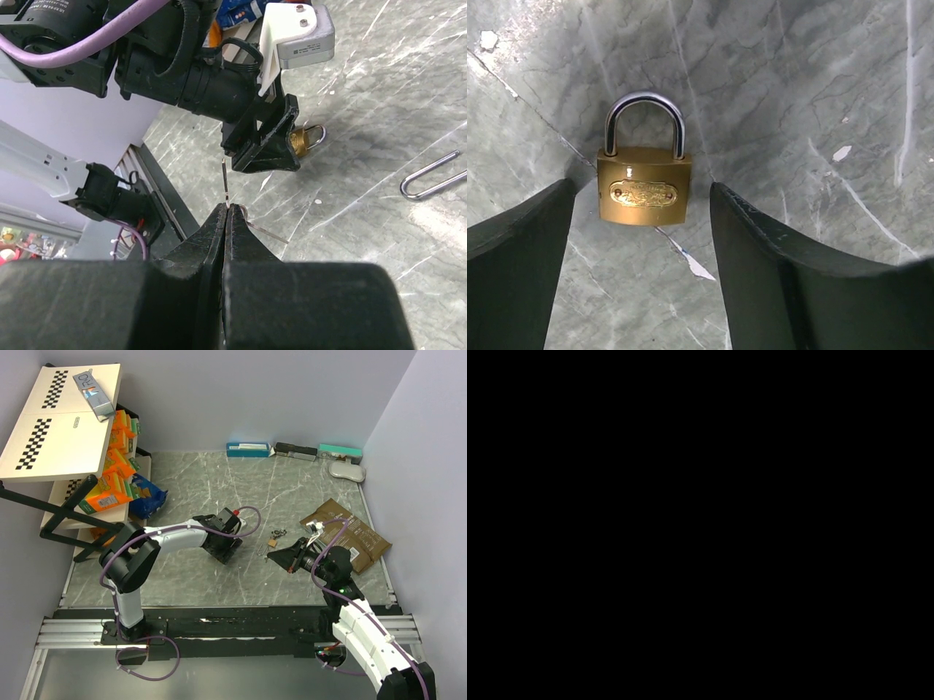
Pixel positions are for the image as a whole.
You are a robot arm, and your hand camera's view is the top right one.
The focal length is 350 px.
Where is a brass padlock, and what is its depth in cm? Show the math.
Pixel: (643, 189)
Endpoints: (644, 91), (644, 225)
Span in the image = 225 - 91 = 134 px
Real span ~ 5.5 cm
Distance = focal length * real span / span in the image = 350 * 5.5 / 134 = 14.4 cm
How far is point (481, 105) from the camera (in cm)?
13.4
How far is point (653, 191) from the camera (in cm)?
13.7
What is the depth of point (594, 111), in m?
0.135
